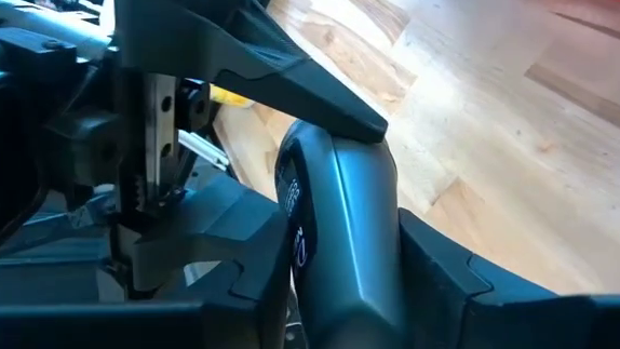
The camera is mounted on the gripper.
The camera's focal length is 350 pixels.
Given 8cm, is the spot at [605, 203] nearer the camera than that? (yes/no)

no

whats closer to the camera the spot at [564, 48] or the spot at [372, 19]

the spot at [564, 48]

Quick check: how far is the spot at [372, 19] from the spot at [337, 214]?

about 34.7cm

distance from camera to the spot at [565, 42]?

about 23.8cm

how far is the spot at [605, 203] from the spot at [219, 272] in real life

about 24.4cm

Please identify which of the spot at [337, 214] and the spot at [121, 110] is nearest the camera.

the spot at [337, 214]

